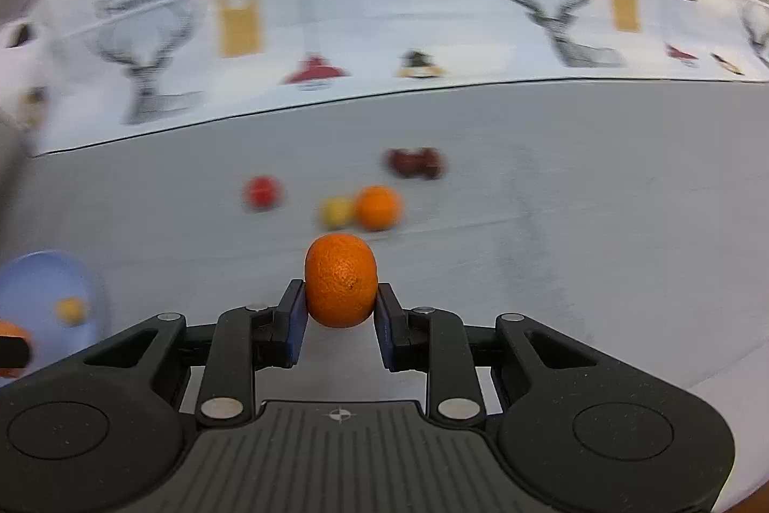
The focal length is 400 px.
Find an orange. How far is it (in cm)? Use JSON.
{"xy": [340, 272], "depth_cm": 12.8}
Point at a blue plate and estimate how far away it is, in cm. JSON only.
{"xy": [23, 292], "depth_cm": 29.9}
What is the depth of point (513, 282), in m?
0.27
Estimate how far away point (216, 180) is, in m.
0.40
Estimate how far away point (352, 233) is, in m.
0.33
